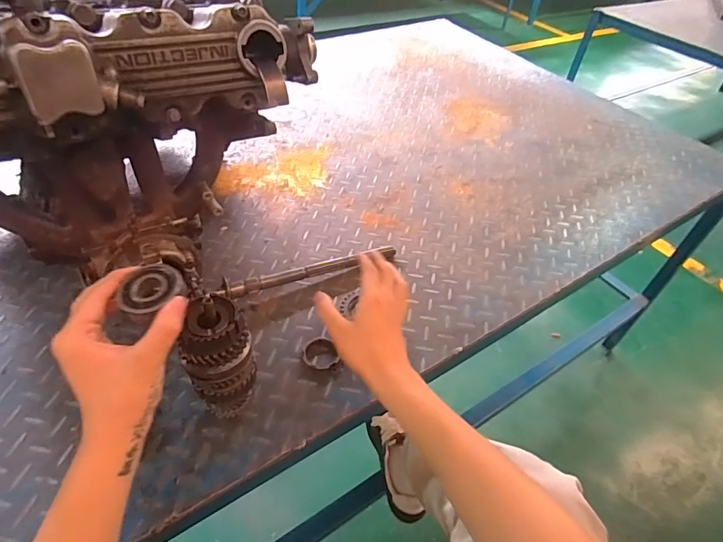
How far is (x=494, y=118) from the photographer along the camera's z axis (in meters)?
1.107

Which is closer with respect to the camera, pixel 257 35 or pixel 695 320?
pixel 257 35

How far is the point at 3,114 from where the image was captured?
0.388m

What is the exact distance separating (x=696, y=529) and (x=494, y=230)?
92.9 cm

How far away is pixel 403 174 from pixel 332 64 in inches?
21.08

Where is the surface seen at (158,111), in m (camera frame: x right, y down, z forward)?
(-0.212, -0.167, 0.464)

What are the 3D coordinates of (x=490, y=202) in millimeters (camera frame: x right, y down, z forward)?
(251, -134, 863)

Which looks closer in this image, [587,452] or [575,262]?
[575,262]

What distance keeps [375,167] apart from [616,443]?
1061 millimetres

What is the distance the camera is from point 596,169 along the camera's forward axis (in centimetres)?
96.3

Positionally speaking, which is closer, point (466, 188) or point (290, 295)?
point (290, 295)

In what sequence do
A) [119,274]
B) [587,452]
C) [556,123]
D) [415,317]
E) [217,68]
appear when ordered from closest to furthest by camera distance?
1. [119,274]
2. [217,68]
3. [415,317]
4. [556,123]
5. [587,452]

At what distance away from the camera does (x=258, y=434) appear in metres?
0.508

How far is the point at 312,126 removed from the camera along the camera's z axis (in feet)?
3.317

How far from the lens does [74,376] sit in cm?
33.1

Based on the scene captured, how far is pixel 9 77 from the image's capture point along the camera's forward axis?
0.375 m

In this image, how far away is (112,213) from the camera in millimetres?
589

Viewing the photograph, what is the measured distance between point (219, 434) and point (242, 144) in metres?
0.633

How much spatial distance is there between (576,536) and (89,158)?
633mm

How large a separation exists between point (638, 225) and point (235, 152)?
0.795m

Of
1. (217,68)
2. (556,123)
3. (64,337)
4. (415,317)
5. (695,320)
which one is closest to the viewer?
(64,337)

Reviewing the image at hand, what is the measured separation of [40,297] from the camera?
24.66 inches

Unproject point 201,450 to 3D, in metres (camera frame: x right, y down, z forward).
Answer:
(-0.175, 0.197, 0.485)
